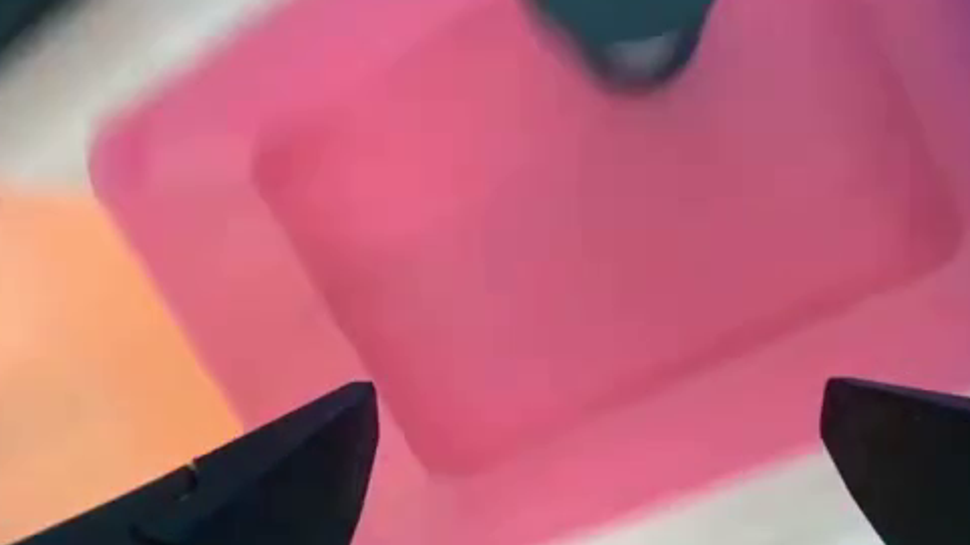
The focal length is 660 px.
From the wrist camera view, how far is the dark hourglass seen at [624, 7] from the fingertips (inches)? Roughly is fine.
3 inches

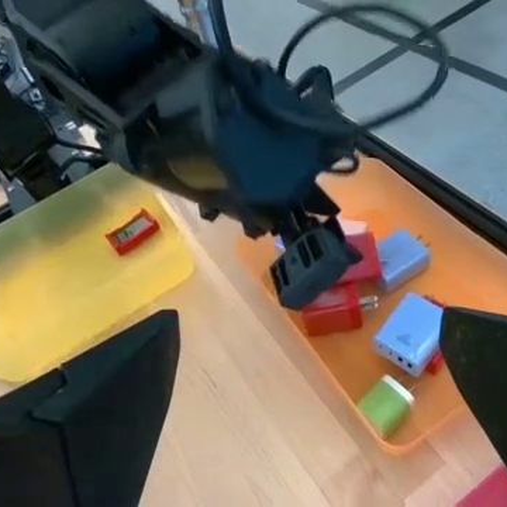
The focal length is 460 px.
From the wrist camera view, how far is the green cylinder from the fingertips (inches)? Roughly is fine.
12 inches

